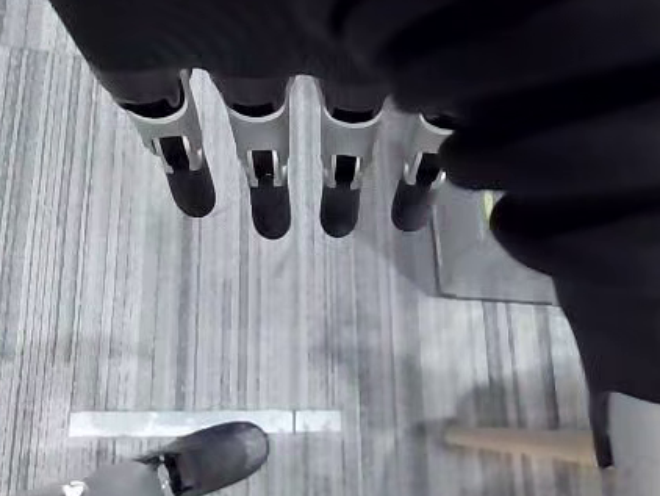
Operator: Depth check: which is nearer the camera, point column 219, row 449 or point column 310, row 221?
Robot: Point column 219, row 449, by the look of it.
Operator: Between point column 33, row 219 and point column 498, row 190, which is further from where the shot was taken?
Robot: My answer is point column 33, row 219.
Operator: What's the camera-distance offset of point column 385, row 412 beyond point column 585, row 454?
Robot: Depth difference is 0.228m.
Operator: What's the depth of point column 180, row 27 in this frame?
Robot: About 0.072m from the camera.
